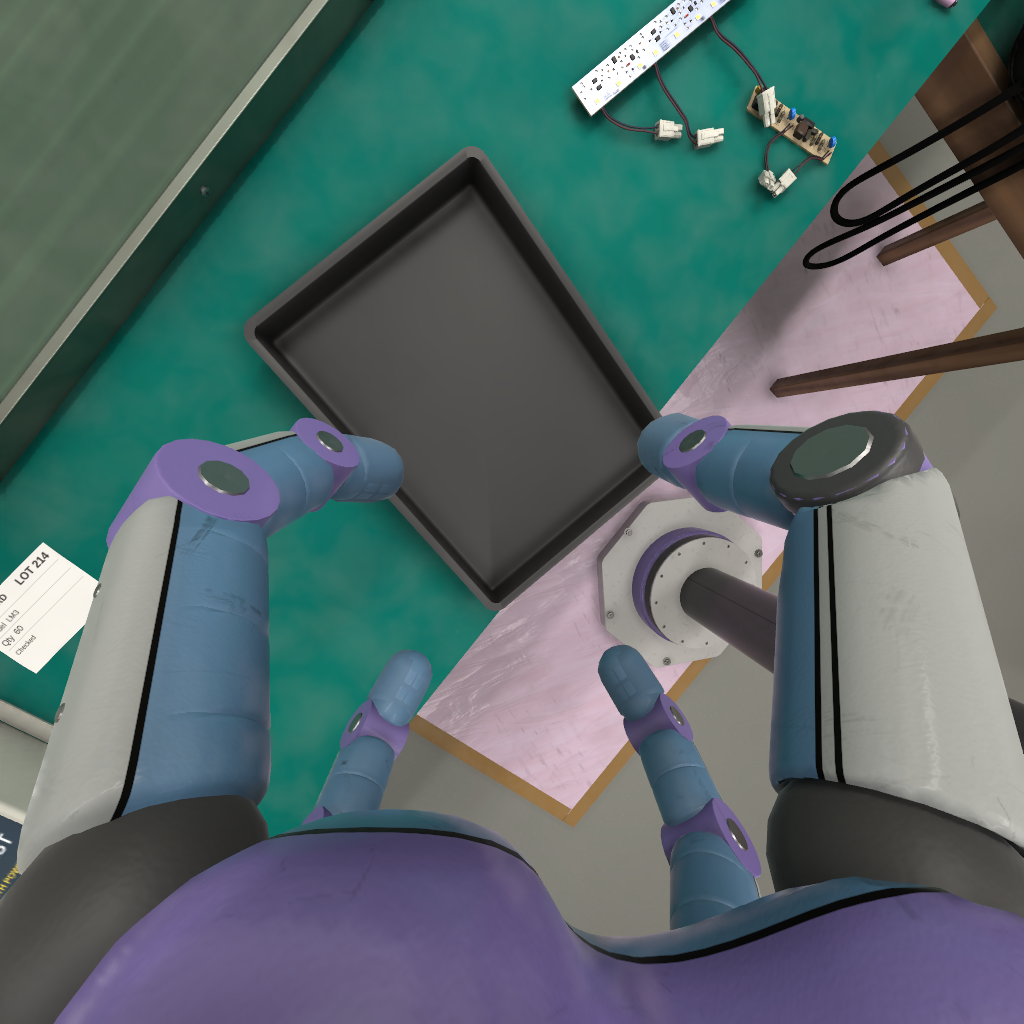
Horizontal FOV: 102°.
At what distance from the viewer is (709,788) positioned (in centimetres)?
14.3

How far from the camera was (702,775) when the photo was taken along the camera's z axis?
146 millimetres

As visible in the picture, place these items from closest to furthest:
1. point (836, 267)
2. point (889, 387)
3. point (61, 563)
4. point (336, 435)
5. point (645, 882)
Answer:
point (336, 435), point (61, 563), point (836, 267), point (889, 387), point (645, 882)

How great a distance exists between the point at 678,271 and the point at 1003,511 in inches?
74.27

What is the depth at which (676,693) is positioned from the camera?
131.7 cm

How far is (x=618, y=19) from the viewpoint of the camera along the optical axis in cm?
33.2

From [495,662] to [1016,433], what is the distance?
1884 millimetres

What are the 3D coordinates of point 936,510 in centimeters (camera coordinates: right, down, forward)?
(6.3, 0.0, 6.1)

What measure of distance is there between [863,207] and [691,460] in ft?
5.46

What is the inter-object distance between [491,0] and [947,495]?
0.47m

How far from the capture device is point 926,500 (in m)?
0.06

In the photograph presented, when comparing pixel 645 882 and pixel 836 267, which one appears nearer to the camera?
pixel 836 267

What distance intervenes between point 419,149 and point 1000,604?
7.400ft

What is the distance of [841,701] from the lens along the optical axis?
0.161 feet

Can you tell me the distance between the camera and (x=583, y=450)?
37.7 centimetres

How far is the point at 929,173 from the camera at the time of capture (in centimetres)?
119.8

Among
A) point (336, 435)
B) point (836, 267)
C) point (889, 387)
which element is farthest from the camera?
point (889, 387)

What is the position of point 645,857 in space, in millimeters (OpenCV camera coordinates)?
(451, 1168, 1399)

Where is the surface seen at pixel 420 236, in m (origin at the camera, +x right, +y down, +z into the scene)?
(-0.073, -0.219, 0.329)

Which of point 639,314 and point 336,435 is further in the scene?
point 639,314

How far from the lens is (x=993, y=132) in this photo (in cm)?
49.6

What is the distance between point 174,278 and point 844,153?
22.86 inches

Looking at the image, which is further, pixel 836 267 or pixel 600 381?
pixel 836 267
